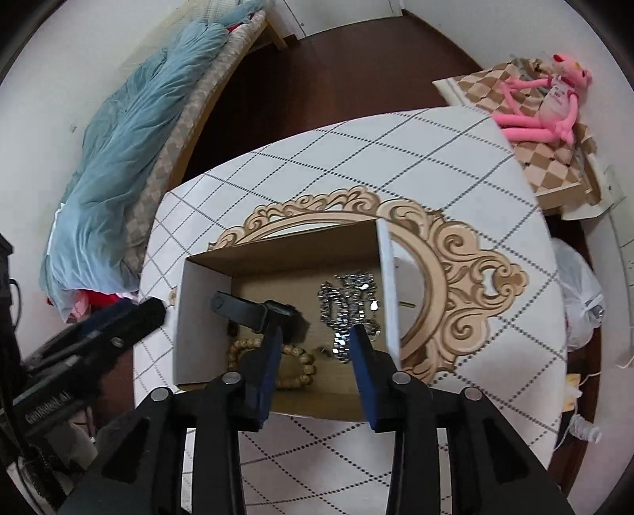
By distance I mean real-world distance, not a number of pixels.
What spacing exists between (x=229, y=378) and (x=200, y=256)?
151mm

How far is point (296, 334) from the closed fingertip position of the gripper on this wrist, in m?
0.091

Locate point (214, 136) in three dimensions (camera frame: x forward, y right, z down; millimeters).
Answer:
(1219, -600, -797)

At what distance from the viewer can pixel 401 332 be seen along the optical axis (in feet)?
0.601

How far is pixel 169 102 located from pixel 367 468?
2.877 ft

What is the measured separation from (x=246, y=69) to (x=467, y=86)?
187.9cm

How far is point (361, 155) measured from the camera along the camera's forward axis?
0.246 m

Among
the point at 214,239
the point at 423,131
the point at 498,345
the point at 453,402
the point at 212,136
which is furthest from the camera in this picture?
the point at 212,136

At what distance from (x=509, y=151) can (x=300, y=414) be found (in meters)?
0.311

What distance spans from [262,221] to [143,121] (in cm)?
54.7

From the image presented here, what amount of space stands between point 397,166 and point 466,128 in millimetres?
106

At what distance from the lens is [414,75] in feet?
2.686

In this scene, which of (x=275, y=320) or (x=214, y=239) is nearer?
(x=275, y=320)

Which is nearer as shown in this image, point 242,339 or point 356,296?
point 356,296

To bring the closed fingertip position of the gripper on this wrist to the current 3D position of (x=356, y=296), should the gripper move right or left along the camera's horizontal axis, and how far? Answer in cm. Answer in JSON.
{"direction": "right", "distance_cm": 3.3}

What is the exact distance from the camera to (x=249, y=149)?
103.8 cm

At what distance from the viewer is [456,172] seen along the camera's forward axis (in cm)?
19.9

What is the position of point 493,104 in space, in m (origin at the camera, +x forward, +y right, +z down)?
(0.398, 0.470, -0.435)

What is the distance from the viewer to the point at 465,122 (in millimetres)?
206

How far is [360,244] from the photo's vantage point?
17.4 cm

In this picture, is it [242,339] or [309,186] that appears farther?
[309,186]

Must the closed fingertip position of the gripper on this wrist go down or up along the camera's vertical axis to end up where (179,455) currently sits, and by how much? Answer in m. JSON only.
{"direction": "down", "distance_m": 0.024}

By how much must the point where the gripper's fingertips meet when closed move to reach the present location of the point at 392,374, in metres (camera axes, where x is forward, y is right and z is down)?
(-0.047, 0.028, 0.003)

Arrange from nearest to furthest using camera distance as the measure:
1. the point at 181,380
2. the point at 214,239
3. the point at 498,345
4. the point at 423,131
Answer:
the point at 498,345 → the point at 181,380 → the point at 423,131 → the point at 214,239

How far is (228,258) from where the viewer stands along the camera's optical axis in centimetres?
20.4

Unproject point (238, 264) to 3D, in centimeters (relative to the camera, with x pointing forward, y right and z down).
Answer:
(21.7, -7.0, -0.5)

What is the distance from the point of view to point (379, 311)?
0.193 metres
